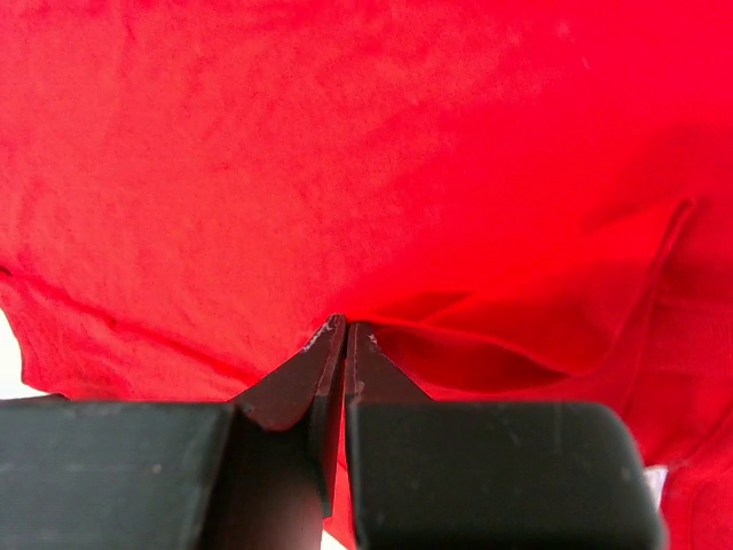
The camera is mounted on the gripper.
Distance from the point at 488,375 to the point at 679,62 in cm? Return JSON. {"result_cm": 12.1}
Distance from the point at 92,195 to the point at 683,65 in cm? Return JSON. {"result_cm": 32.2}
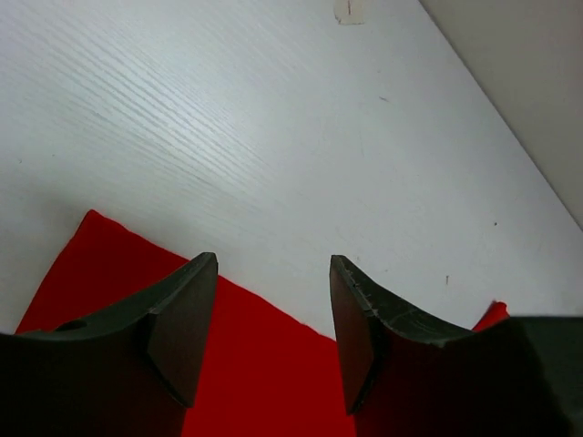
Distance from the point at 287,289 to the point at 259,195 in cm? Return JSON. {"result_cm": 7.7}
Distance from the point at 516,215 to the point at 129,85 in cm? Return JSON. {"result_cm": 41.2}
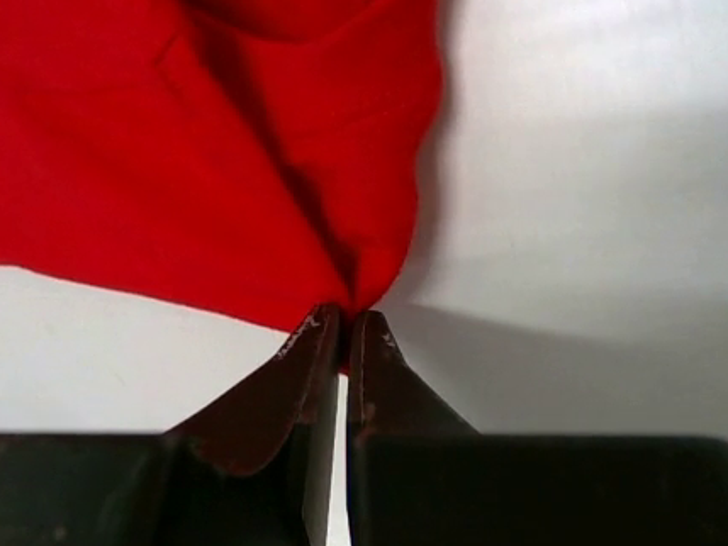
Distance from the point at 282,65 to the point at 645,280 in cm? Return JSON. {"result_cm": 8.6}
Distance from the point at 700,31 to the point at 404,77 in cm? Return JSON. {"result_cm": 5.3}
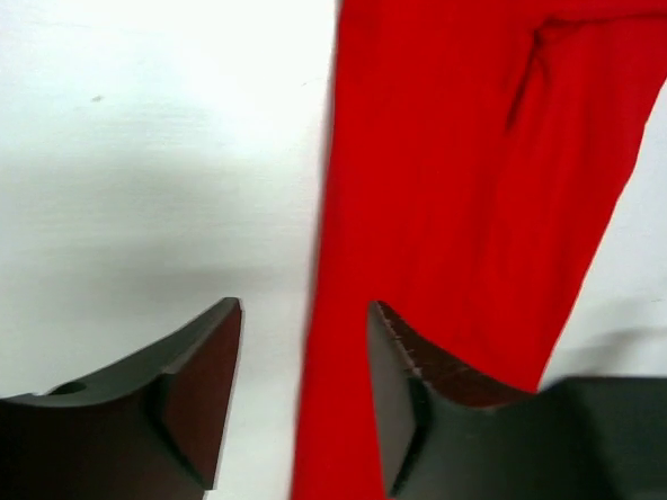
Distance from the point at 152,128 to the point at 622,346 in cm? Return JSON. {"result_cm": 43.4}
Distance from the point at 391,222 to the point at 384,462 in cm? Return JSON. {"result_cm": 17.7}
